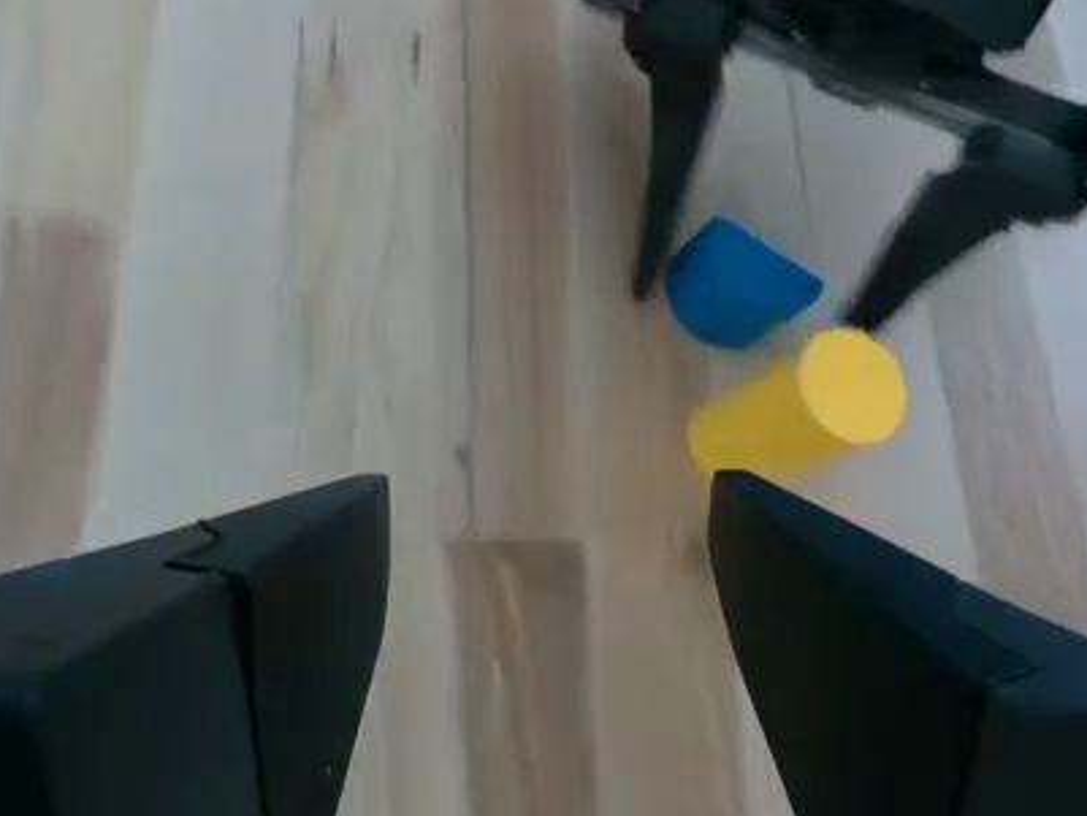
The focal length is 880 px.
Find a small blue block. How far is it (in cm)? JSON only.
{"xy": [741, 288], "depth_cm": 25.7}
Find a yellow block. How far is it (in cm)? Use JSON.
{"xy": [819, 408], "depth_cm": 21.1}
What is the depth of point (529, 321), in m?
0.265
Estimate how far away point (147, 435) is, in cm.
22.7
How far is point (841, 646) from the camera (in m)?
0.074
